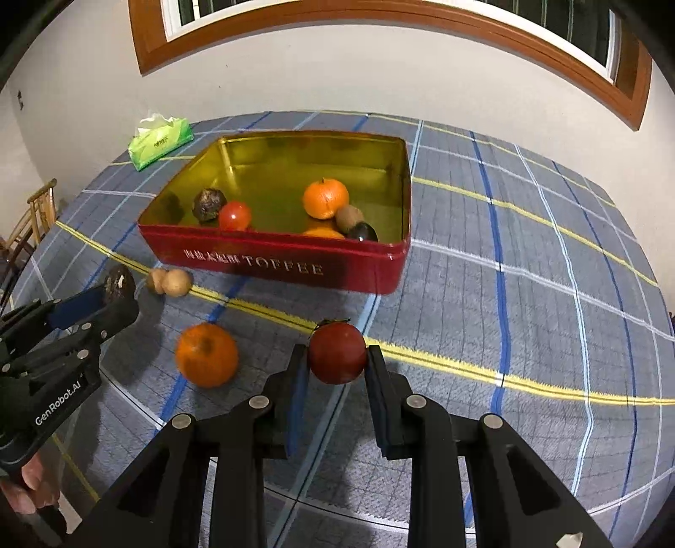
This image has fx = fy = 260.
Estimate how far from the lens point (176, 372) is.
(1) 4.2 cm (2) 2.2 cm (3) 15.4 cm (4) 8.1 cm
(3) 15.4 cm
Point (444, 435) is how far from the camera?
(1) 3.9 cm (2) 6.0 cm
(2) 6.0 cm
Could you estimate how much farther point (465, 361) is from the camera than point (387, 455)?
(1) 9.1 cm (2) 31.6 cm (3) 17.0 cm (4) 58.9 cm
(1) 9.1 cm
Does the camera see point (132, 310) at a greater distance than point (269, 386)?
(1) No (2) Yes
(2) Yes
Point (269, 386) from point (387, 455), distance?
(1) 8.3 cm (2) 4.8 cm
(2) 4.8 cm
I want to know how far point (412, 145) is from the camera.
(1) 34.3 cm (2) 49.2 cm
(1) 34.3 cm
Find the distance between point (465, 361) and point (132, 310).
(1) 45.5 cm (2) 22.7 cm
(2) 22.7 cm
